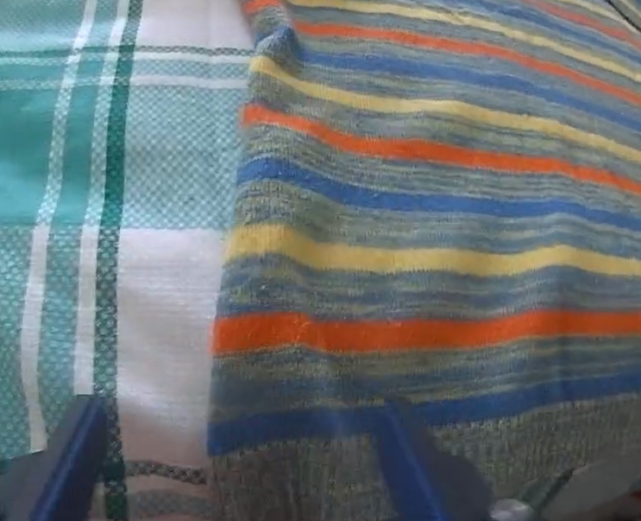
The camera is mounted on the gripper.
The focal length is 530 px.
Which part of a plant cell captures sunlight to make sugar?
The chloroplast
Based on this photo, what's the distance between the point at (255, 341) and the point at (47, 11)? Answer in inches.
7.5
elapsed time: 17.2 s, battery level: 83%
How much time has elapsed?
17.2 seconds have elapsed.
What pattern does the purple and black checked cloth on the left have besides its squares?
It's green and white, with stripes.
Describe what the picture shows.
A knitted fabric with multicoloured stripes lies over a checked cloth, with two dark blue gripper fingers reaching in from the bottom edge.
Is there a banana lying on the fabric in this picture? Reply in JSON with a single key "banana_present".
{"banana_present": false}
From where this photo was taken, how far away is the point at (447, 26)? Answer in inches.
10.4
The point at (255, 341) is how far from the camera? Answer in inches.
5.8
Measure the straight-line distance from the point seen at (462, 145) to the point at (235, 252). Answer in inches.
4.3
